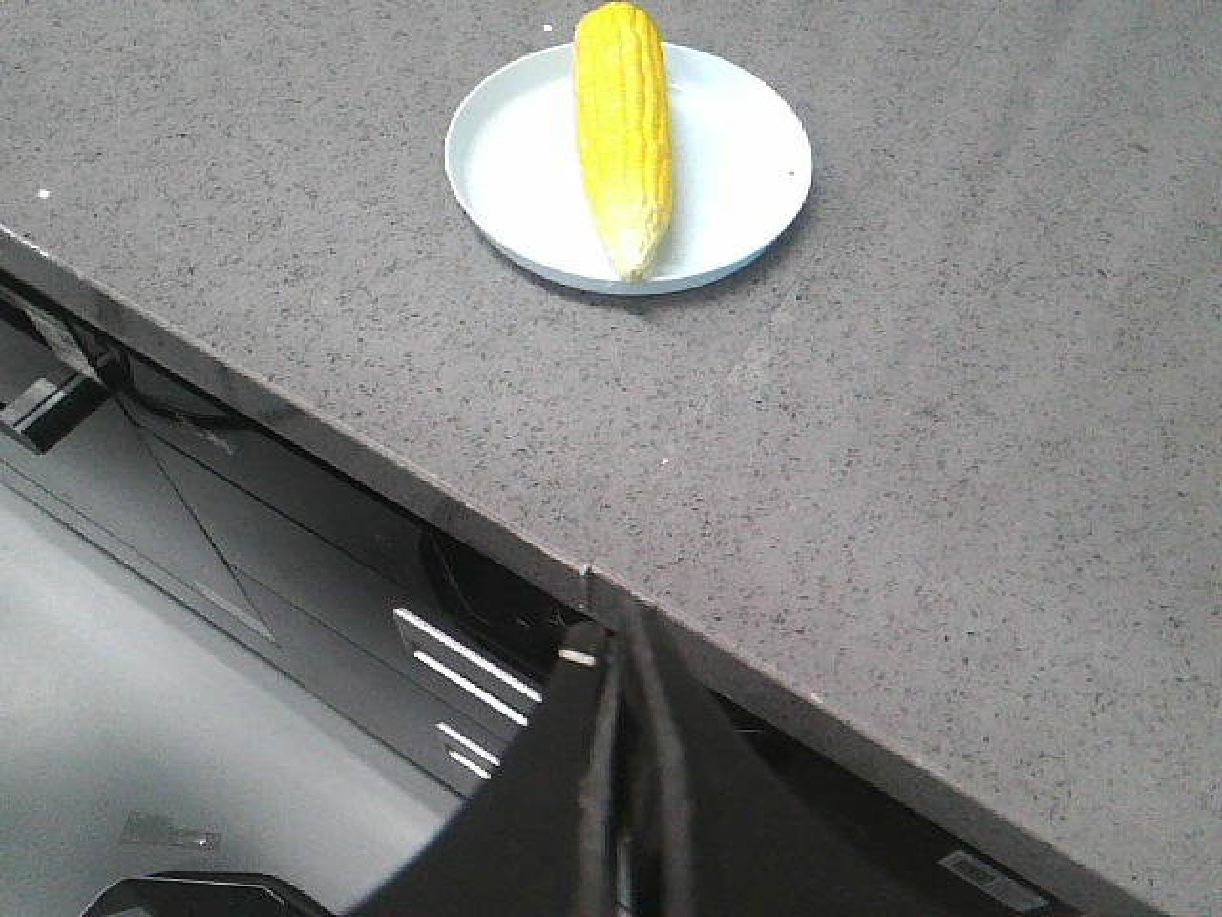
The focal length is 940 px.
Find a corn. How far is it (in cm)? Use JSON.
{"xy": [617, 46], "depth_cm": 47.4}
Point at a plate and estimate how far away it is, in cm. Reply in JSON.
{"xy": [745, 167], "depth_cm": 50.0}
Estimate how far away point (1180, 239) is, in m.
0.486
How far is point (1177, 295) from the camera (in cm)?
46.3
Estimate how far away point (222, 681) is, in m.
1.159
